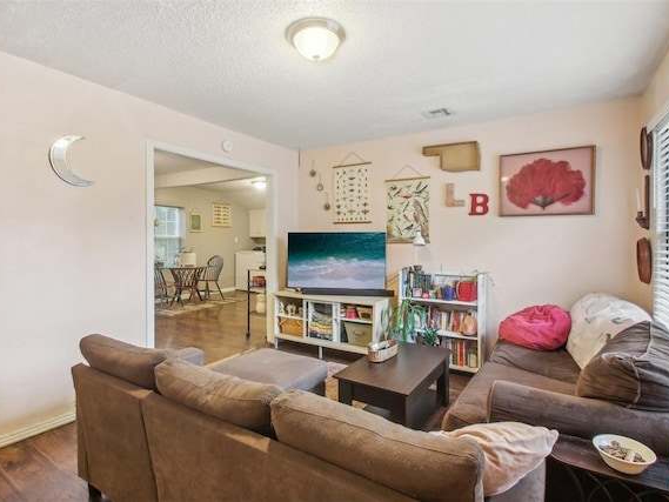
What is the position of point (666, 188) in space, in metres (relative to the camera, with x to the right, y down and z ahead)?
(2.16, -0.41, 2.39)

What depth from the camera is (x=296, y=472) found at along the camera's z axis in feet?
3.19

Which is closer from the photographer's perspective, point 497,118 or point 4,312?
point 4,312

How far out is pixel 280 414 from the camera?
1.06m

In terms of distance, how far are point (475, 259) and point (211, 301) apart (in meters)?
5.20

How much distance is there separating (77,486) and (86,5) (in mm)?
2349

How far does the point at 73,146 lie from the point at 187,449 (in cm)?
222

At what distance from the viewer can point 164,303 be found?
6.47m

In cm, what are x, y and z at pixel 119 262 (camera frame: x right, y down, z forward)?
(-162, 9, 266)

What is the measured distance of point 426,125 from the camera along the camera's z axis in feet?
11.4

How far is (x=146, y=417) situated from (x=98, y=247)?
66.1 inches

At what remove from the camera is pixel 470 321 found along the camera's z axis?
3.24 m

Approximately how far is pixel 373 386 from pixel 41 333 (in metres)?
2.12

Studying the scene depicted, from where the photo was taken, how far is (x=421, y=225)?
3734 mm

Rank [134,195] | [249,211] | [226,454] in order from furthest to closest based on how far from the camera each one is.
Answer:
[249,211] > [134,195] > [226,454]

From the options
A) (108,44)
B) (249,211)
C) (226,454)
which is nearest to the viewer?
(226,454)

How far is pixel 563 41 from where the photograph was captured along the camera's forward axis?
202cm

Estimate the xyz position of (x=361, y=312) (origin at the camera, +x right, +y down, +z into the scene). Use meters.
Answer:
(0.27, 0.62, 3.65)

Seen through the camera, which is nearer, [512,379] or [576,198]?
[512,379]

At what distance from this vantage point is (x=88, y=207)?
8.14 ft

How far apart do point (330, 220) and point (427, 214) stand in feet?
3.82

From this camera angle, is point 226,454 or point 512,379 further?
point 512,379

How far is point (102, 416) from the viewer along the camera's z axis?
151cm
